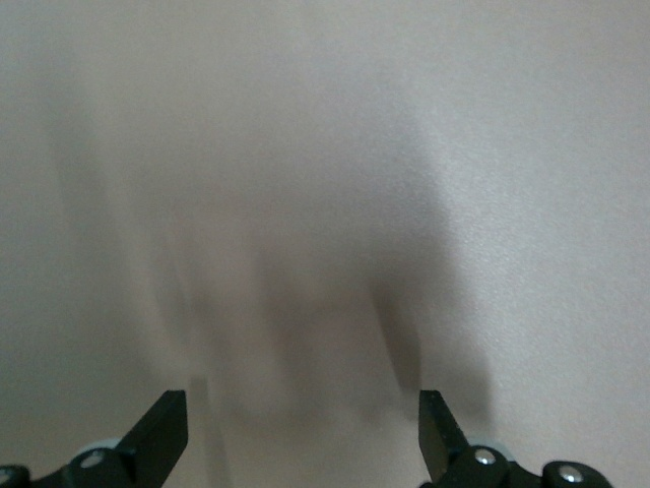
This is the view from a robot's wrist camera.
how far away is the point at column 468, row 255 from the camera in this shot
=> Roughly 15.0 centimetres.
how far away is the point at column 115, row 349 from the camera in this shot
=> Roughly 17.2 centimetres.
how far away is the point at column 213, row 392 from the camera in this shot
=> Roughly 16.6 centimetres.
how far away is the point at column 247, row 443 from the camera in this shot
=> Roughly 16.5 centimetres.
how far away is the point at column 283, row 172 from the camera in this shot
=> Roughly 15.8 centimetres.
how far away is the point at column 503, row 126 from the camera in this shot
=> Roughly 14.6 centimetres.
